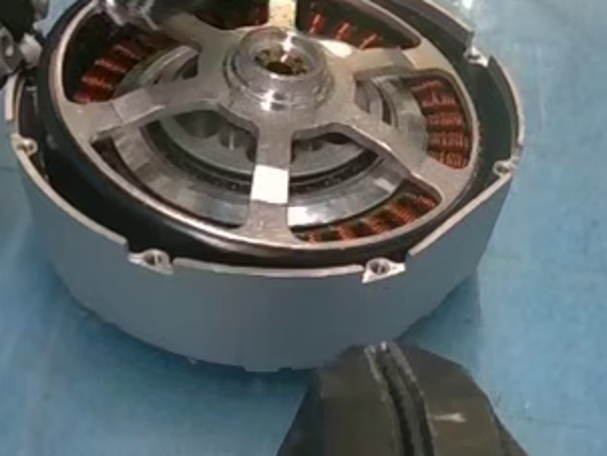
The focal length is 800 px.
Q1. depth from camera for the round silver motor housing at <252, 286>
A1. ~4.8 inches

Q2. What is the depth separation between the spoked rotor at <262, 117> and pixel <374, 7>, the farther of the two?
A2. ~1.3 inches

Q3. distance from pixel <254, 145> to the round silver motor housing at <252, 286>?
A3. ~1.1 inches

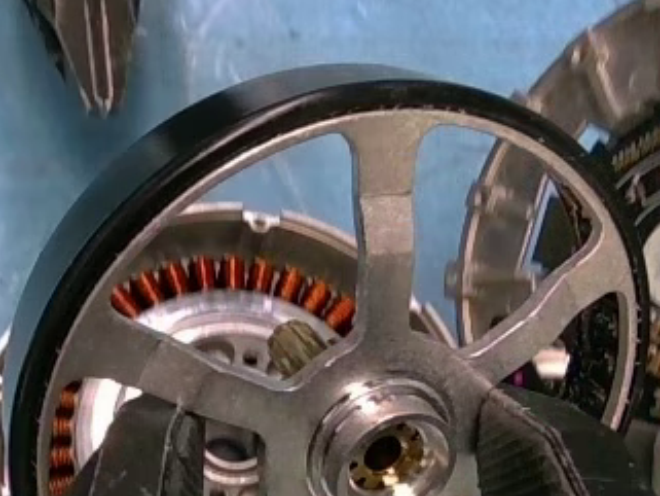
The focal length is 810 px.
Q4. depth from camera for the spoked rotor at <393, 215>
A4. ~3.6 inches

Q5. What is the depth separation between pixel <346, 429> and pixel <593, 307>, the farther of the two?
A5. ~0.9 inches

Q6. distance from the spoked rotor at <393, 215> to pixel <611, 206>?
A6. ~1.2 inches

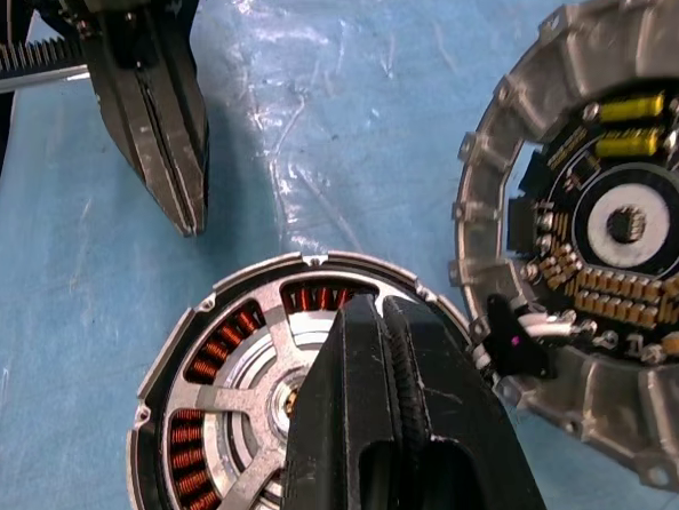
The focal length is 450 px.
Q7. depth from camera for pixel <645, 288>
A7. ~3.4 inches

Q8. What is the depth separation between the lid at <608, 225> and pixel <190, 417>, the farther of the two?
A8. ~0.9 inches

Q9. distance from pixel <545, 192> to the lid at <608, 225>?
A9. ~0.7 inches

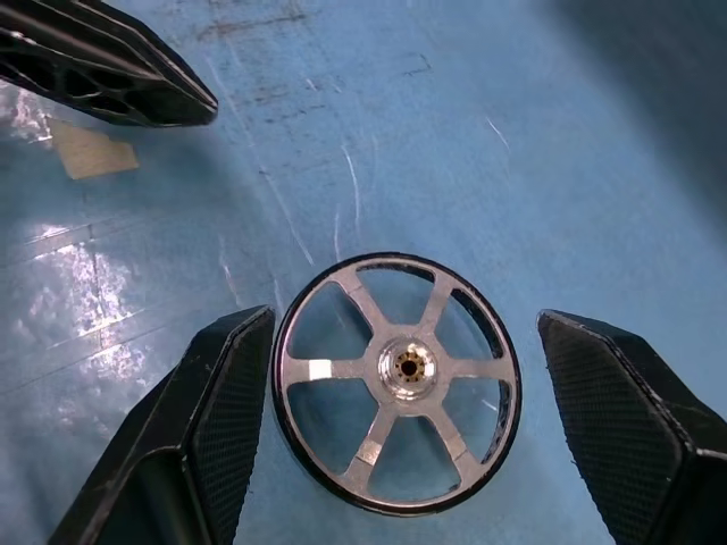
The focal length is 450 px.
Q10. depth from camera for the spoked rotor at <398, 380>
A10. ~5.4 inches

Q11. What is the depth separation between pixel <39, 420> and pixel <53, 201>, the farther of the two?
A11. ~1.0 inches

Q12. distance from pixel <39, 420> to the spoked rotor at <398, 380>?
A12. ~4.2 inches

